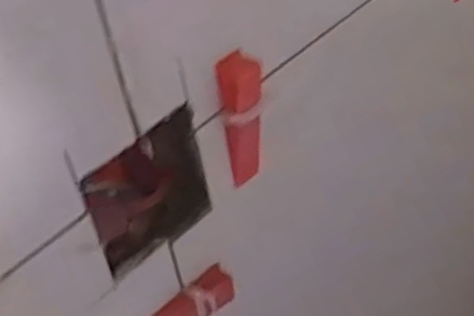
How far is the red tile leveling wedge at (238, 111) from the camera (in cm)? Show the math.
Edge pixels: (234, 50), (255, 176)
Real size ≈ 6.9 cm
Apparent size = √((255 − 234)² + (176 − 50)²) = 128 px
Focal length ≈ 700 px
Depth = focal length × real size ÷ apparent size = 700 × 6.9 ÷ 128 = 37.7 cm
